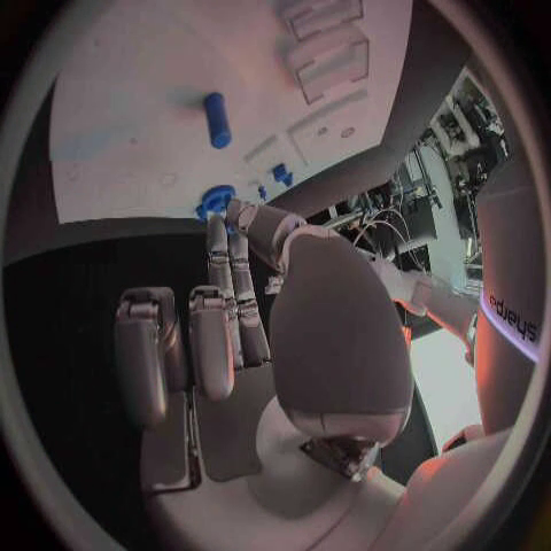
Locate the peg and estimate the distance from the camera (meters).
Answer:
(216, 121), 0.085 meters

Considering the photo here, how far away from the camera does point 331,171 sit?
0.317m

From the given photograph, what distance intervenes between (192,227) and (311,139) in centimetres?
31.3

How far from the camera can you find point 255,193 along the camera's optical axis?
0.966 ft

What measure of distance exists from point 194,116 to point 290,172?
191 mm

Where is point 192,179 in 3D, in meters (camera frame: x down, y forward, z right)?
(-0.106, 0.183, -0.110)

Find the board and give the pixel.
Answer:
(127, 138)

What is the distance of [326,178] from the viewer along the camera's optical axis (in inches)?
13.67

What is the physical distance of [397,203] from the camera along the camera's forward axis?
43.36 inches

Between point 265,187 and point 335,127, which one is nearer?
point 335,127

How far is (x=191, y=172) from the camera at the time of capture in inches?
6.68

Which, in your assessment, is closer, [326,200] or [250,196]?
[250,196]

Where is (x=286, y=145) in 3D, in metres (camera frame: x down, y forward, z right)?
(-0.146, 0.188, 0.021)

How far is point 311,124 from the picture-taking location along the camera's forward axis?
0.157 m

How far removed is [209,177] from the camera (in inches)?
7.71

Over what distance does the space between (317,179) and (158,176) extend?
330mm

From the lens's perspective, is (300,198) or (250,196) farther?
(300,198)

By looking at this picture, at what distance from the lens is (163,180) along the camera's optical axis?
15.6 centimetres

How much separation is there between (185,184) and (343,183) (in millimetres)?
432
